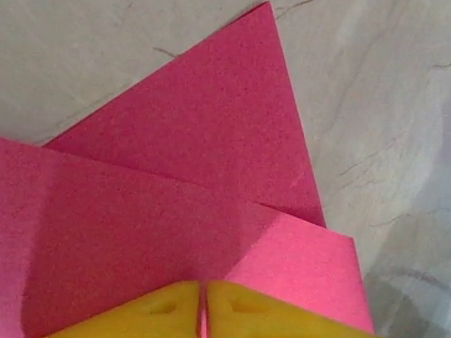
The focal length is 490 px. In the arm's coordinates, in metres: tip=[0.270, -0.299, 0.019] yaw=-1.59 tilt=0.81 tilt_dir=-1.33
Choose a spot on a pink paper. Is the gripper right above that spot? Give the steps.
Pink paper: at (211, 121)
Where the gripper would land: (192, 300)
Offset right in the picture ~ 0.003 m
Offset up in the picture ~ 0.036 m
Picture right, in the arm's axes = (cos(yaw), sin(yaw)) = (cos(-1.59), sin(-1.59)) = (-0.019, -1.000)
Picture up, in the arm's axes = (-sin(yaw), cos(yaw)) = (1.000, -0.019)
Move = offset right * picture right + offset up * picture up = 0.003 * (-0.019, -1.000) + 0.036 * (1.000, -0.019) = (0.036, -0.004) m
New position = tip + move = (0.270, -0.299) + (0.036, -0.004) = (0.306, -0.303) m
Length of the move = sqrt(0.036**2 + (-0.004)**2) = 0.036 m
Lined up (within 0.02 m)? 0.036 >= 0.02, so no
